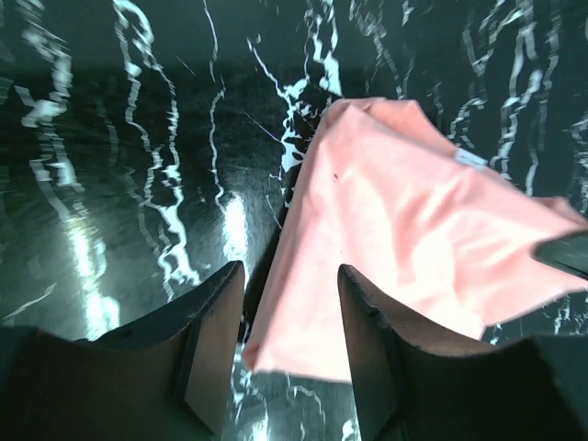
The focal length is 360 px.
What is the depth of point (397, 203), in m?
0.265
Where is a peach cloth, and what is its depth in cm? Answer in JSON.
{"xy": [434, 227], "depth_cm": 26.8}
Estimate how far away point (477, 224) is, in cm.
26.2
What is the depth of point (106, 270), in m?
0.248
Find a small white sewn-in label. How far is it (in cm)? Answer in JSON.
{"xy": [464, 156], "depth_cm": 27.6}
